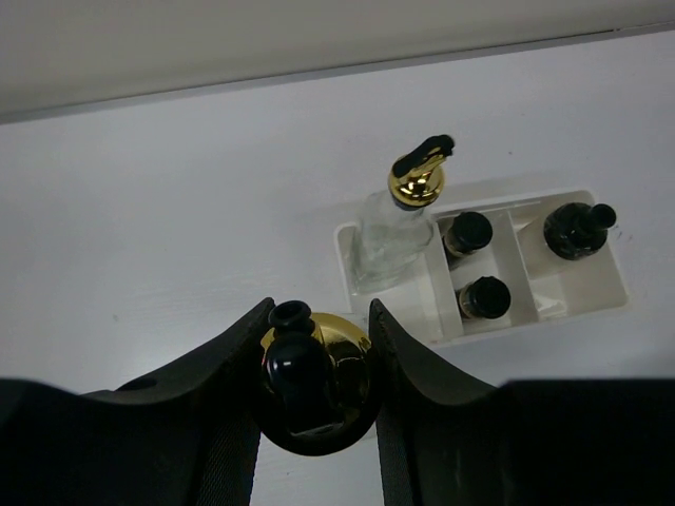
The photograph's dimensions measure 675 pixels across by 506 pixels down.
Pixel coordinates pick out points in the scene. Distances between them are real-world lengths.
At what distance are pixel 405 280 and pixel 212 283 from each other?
0.774 feet

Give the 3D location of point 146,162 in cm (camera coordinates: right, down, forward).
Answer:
(-25.0, -12.3, 53.7)

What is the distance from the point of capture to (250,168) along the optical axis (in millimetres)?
542

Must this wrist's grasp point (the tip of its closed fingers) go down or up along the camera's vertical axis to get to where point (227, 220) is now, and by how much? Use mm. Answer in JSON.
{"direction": "up", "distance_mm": 62}

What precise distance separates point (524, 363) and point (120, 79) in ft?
2.04

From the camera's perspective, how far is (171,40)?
1.598 ft

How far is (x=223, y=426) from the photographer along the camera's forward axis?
0.256 feet

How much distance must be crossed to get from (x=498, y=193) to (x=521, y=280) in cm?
14.1

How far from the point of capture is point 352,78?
0.58 m

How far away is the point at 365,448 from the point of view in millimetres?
465

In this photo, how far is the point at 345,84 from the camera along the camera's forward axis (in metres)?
0.58

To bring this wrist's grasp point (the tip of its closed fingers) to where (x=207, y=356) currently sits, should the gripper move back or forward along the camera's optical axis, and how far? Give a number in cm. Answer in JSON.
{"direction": "back", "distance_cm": 5.8}

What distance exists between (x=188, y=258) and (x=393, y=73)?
0.38 metres

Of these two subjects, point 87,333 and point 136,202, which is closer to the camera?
point 87,333

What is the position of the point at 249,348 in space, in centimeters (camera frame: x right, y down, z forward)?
(-2.2, 2.3, 10.2)

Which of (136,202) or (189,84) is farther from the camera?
(189,84)

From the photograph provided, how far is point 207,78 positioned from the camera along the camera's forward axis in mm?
567

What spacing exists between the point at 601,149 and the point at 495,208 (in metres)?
0.25

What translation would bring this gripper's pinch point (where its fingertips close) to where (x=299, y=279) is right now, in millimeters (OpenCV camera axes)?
(-41, 12, 360)

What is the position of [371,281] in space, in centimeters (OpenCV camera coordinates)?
(3.7, 2.7, 45.2)

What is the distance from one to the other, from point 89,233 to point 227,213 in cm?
17.2

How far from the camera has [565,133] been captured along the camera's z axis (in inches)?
22.78

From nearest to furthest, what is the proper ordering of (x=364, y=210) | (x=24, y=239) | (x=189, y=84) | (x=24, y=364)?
1. (x=364, y=210)
2. (x=24, y=364)
3. (x=24, y=239)
4. (x=189, y=84)

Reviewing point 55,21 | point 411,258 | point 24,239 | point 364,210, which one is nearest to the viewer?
point 364,210

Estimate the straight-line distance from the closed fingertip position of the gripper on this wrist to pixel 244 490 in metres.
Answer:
0.07

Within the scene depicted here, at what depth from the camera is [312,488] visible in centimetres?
45.3

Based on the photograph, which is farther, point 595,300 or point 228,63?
point 228,63
